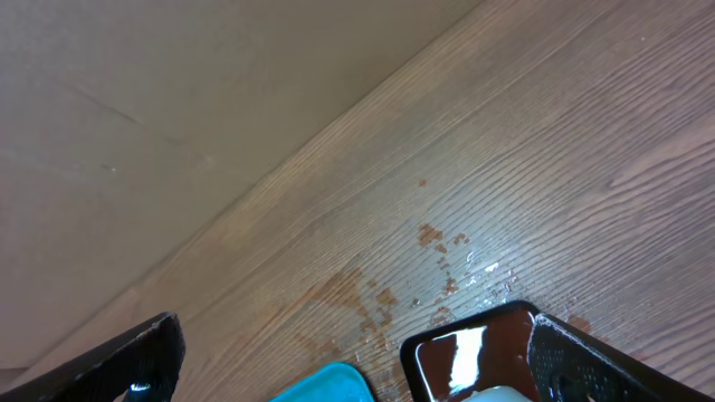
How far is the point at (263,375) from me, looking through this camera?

~606 mm

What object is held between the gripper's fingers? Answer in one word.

Nothing

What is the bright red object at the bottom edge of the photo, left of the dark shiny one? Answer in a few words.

It's turquoise, not red

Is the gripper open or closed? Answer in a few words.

It is open

